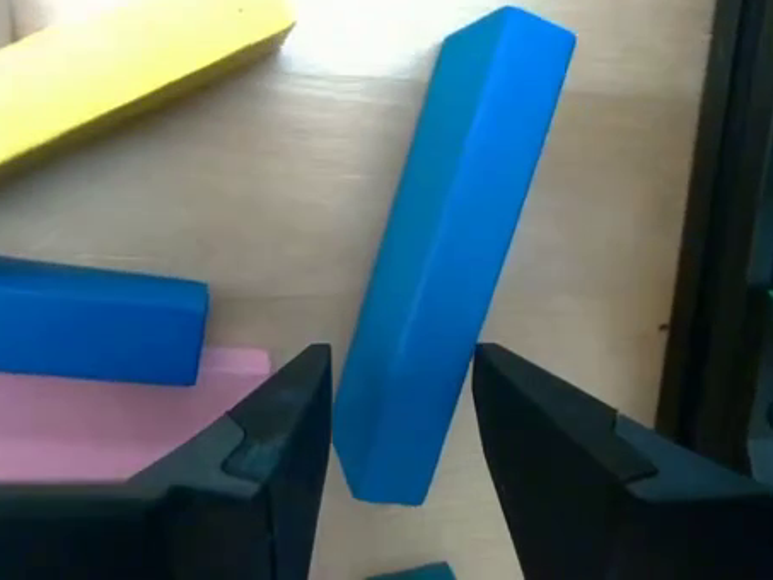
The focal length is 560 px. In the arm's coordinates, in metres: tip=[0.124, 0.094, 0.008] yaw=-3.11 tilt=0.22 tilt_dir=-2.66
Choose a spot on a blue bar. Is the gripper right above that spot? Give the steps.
Blue bar: at (449, 246)
Going straight down, the gripper lands at: (411, 363)
Gap right in the image ≈ 0.005 m
Gap up in the image ≈ 0.025 m
Image right, in the arm's axes = (cos(yaw), sin(yaw)) = (cos(-3.11), sin(-3.11)) = (-1.000, -0.032)
Image up, in the arm's axes = (-sin(yaw), cos(yaw)) = (0.032, -1.000)
Move = gap right × image right + gap up × image up = 0.005 × (-1.000, -0.032) + 0.025 × (0.032, -1.000) = (-0.004, -0.025) m
New position = tip + move = (0.124, 0.094) + (-0.004, -0.025) = (0.120, 0.069) m
Length of the move = √((-0.004)² + (-0.025)²) = 0.025 m
Lined up (within 0.02 m)? 0.025 ≥ 0.02, so no
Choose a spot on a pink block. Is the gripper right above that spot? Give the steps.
Pink block: at (2, 435)
Going straight down, the gripper lands at: (411, 363)
Gap right in the image ≈ -0.075 m
Gap up in the image ≈ -0.009 m
Image right, in the arm's axes = (cos(yaw), sin(yaw)) = (cos(-3.11), sin(-3.11)) = (-1.000, -0.032)
Image up, in the arm's axes = (-sin(yaw), cos(yaw)) = (0.032, -1.000)
Move = gap right × image right + gap up × image up = -0.075 × (-1.000, -0.032) + (-0.009) × (0.032, -1.000) = (0.075, 0.011) m
New position = tip + move = (0.124, 0.094) + (0.075, 0.011) = (0.199, 0.105) m
Length of the move = √(0.075² + 0.011²) = 0.076 m
Lined up (within 0.02 m)? 0.076 ≥ 0.02, so no
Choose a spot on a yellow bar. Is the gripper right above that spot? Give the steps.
Yellow bar: at (53, 91)
Going straight down, the gripper lands at: (411, 363)
Gap right in the image ≈ -0.057 m
Gap up in the image ≈ 0.051 m
Image right, in the arm's axes = (cos(yaw), sin(yaw)) = (cos(-3.11), sin(-3.11)) = (-1.000, -0.032)
Image up, in the arm's axes = (-sin(yaw), cos(yaw)) = (0.032, -1.000)
Move = gap right × image right + gap up × image up = -0.057 × (-1.000, -0.032) + 0.051 × (0.032, -1.000) = (0.059, -0.049) m
New position = tip + move = (0.124, 0.094) + (0.059, -0.049) = (0.183, 0.045) m
Length of the move = √(0.059² + (-0.049)²) = 0.077 m
Lined up (within 0.02 m)? 0.077 ≥ 0.02, so no
